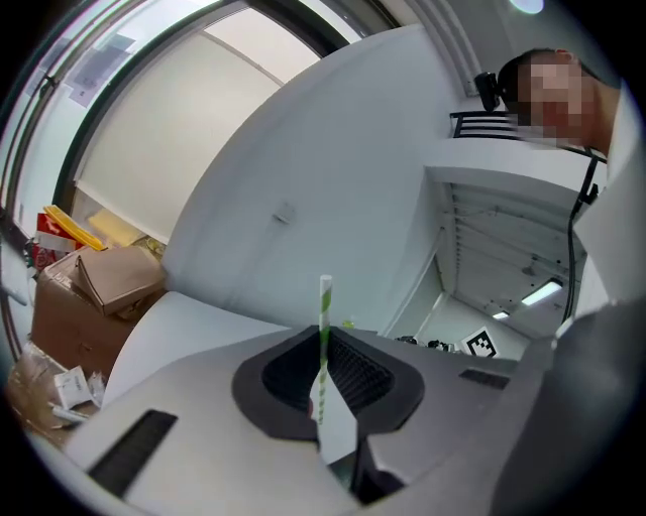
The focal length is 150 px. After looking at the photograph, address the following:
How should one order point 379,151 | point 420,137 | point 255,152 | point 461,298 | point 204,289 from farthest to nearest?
point 461,298 → point 420,137 → point 379,151 → point 204,289 → point 255,152

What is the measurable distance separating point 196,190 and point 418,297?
13.160 ft

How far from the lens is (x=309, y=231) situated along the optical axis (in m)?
0.763

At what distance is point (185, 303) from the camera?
1.426 feet

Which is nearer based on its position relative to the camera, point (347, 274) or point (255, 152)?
point (255, 152)

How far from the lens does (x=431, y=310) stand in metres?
4.919

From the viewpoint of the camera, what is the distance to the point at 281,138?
53.2cm

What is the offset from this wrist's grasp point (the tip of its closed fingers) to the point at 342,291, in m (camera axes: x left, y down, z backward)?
(-0.132, 0.200, -0.967)

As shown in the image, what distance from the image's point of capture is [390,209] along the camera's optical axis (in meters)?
1.068

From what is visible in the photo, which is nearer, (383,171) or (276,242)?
(276,242)

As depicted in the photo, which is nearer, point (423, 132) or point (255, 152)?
point (255, 152)

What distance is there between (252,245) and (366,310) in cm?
121.1

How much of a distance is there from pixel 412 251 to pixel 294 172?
58.10 inches

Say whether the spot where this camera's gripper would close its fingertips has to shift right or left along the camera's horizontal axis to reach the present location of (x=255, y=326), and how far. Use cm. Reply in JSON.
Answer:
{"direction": "left", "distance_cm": 30.3}

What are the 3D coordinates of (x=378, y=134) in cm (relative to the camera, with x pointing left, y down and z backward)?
(-34.3, -77.0, -77.2)

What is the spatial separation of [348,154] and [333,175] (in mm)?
159

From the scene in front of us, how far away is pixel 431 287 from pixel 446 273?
0.562 meters

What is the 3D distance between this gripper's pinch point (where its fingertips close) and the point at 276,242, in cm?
63.1

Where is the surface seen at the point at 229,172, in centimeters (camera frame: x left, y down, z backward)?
(35.1, -31.7, -47.6)

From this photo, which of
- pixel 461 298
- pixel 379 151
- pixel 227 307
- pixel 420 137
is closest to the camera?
pixel 227 307

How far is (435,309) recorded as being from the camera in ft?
16.113

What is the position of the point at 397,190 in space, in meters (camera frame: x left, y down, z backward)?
(-0.567, -0.507, -1.047)

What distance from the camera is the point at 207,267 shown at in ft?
1.793

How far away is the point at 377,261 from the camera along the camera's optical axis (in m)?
1.193

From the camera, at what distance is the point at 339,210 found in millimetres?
820

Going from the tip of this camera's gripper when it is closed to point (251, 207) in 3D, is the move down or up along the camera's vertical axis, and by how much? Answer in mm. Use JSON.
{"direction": "up", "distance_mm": 258}

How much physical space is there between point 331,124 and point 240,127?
0.431 m
